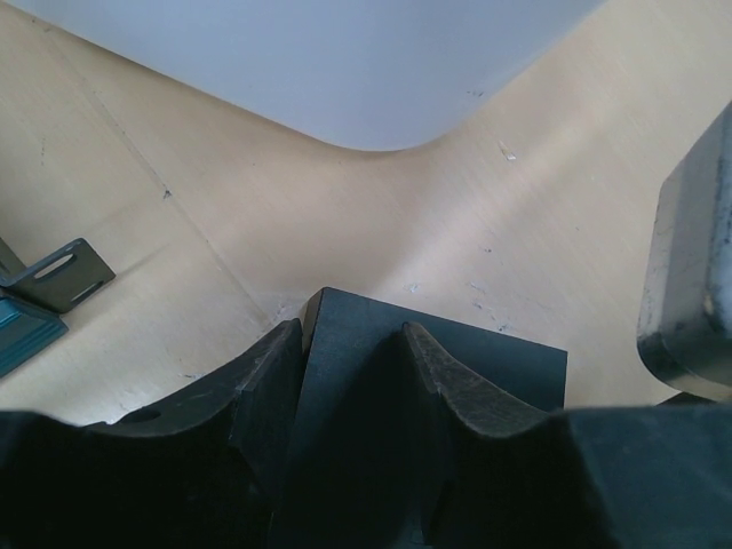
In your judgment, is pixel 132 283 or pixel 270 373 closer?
pixel 270 373

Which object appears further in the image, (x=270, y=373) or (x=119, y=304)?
(x=119, y=304)

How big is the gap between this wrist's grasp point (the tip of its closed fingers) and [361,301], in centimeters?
1.2

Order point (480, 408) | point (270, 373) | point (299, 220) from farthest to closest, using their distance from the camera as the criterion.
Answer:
1. point (299, 220)
2. point (270, 373)
3. point (480, 408)

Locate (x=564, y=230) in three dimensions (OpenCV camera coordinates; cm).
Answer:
(9.3, -2.4, 21.3)

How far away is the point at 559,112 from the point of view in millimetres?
228

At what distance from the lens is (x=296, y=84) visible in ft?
0.45

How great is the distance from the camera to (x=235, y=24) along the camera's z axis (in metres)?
0.12

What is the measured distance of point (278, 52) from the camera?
0.402ft

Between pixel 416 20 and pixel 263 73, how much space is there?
0.06 meters

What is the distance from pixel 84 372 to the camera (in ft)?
0.46

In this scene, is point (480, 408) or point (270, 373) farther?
point (270, 373)

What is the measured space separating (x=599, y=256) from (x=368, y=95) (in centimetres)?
14.6

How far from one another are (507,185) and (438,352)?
0.402 feet

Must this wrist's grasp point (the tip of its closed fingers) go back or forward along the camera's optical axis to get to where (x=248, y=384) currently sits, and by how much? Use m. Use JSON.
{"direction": "back", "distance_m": 0.058}

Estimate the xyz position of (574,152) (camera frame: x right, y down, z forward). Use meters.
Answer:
(0.104, -0.065, 0.225)

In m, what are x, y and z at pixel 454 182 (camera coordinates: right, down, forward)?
(0.038, -0.044, 0.198)

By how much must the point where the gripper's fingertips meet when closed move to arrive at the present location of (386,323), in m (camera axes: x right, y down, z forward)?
(0.012, -0.002, 0.007)

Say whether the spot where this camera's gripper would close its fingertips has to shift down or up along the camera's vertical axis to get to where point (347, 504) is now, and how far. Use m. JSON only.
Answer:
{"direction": "down", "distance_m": 0.053}

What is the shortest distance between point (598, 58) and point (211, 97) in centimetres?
20.9

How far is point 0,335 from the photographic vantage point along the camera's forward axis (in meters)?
0.11

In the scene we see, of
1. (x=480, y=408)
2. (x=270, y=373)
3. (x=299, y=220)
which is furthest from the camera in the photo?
(x=299, y=220)

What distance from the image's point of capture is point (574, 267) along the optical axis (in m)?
0.21

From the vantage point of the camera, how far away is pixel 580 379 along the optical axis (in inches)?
7.85

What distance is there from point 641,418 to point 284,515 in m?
0.12

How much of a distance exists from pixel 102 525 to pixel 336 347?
0.344ft

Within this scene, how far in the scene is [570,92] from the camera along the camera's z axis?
233 millimetres
